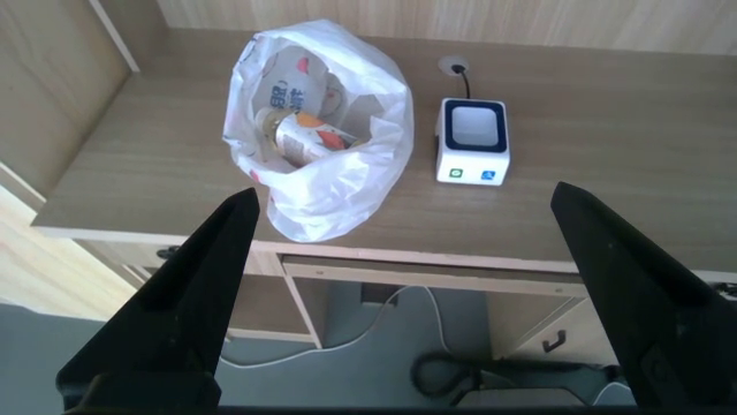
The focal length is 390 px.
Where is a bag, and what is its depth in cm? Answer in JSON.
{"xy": [311, 69], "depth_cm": 60.9}
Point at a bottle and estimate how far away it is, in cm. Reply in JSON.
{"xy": [305, 138], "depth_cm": 52.3}
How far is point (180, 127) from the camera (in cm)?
62.1
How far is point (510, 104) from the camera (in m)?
0.659
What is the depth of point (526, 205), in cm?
54.1
